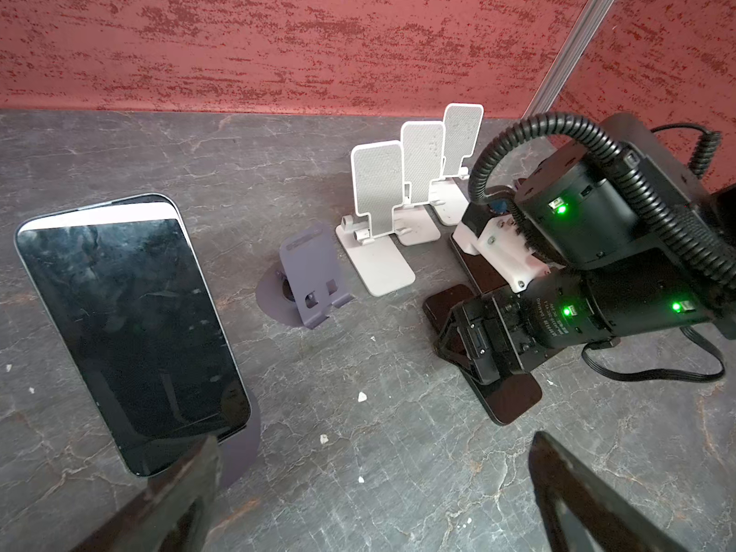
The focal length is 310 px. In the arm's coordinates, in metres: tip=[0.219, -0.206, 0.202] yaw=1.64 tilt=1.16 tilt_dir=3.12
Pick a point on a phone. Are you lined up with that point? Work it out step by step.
Phone: at (109, 261)
Going straight down, the gripper lands at: (318, 509)
Gap right in the image ≈ -0.132 m
Gap up in the image ≈ 0.091 m
Image right, in the arm's axes = (cos(yaw), sin(yaw)) = (cos(1.64), sin(1.64)) = (-0.069, 0.998)
Image up, in the arm's axes = (-sin(yaw), cos(yaw)) = (-0.998, -0.069)
Move = gap right × image right + gap up × image up = -0.132 × (-0.069, 0.998) + 0.091 × (-0.998, -0.069) = (-0.082, -0.138) m
Target = tip + move = (0.219, -0.206) + (-0.082, -0.138) = (0.137, -0.344) m
Length of the move = √((-0.082)² + (-0.138)²) = 0.161 m
Lined up (within 0.02 m)? 0.161 ≥ 0.02, so no
